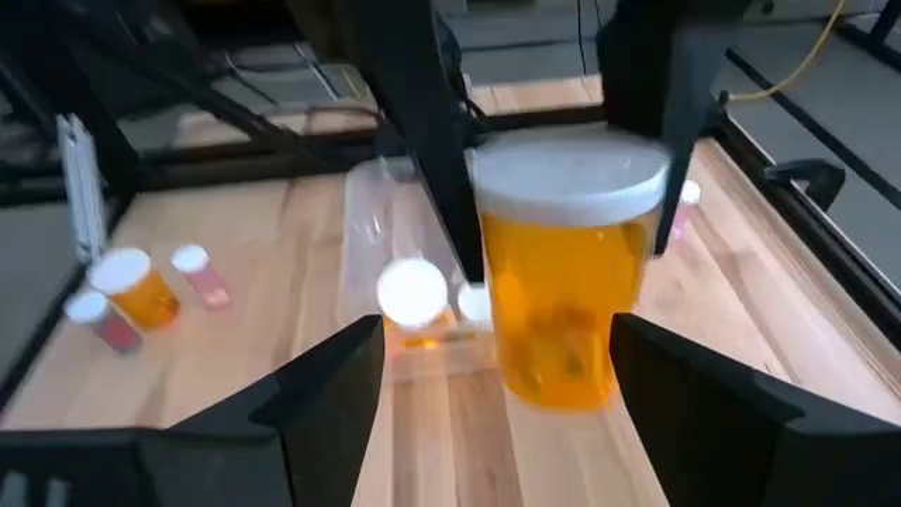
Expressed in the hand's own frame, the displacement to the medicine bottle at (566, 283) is 1.6 centimetres right, 0.9 centimetres up and 0.7 centimetres forward.
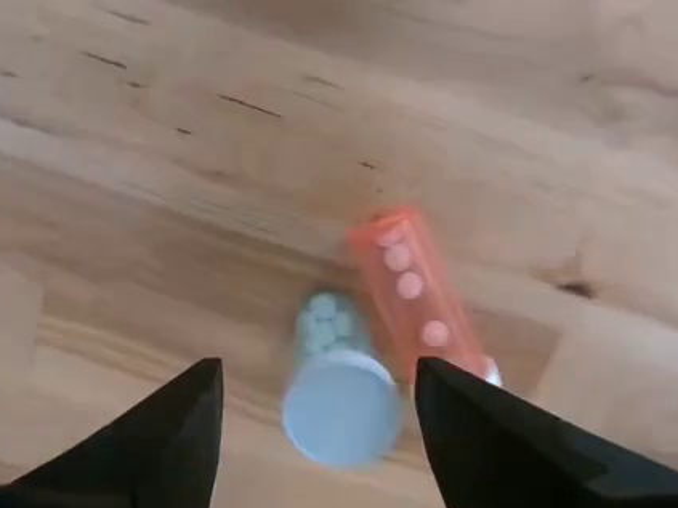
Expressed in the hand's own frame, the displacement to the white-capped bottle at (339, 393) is 0.2 centimetres right, 0.3 centimetres down and 0.2 centimetres back.
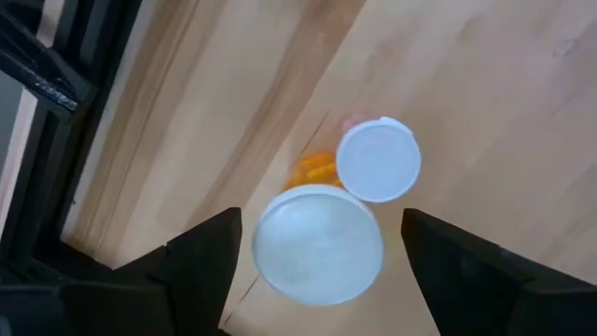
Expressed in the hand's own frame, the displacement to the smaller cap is 2.0 centimetres right, 2.0 centimetres up and 1.4 centimetres forward.
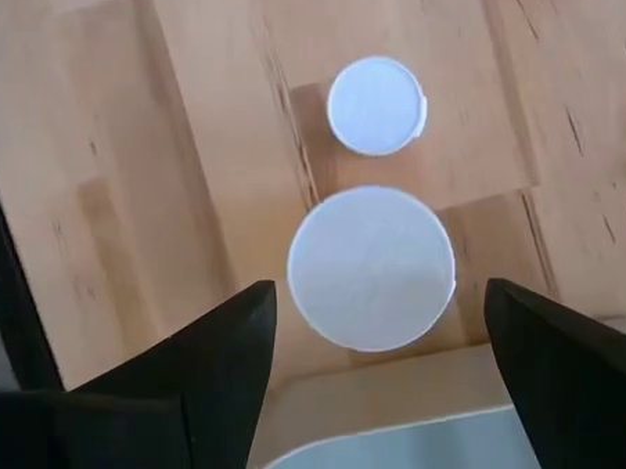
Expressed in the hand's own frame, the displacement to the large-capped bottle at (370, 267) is 0.4 centimetres left, 0.2 centimetres up and 1.2 centimetres forward.
